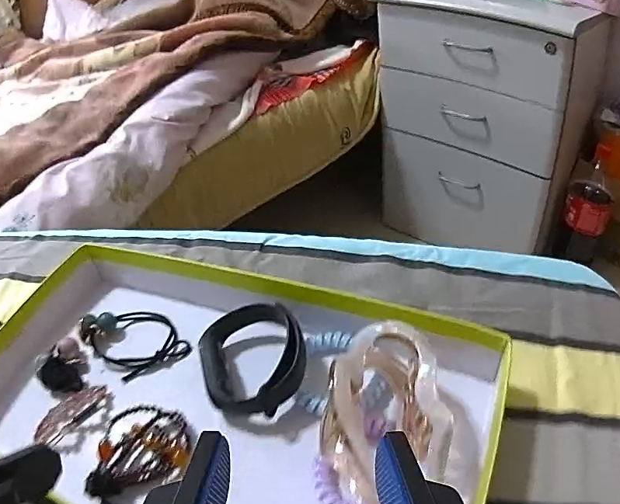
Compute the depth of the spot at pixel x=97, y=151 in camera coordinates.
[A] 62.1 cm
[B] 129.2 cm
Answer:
[A]
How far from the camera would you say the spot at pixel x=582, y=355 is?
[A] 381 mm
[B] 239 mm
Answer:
[B]
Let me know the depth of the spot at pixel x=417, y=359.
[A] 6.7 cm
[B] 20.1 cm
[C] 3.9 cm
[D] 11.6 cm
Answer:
[B]
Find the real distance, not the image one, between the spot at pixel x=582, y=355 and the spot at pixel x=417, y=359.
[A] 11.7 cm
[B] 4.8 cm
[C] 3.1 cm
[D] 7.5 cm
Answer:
[A]
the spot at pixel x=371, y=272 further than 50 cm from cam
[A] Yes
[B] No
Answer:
[B]
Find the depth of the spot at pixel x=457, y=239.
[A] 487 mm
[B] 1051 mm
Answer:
[B]
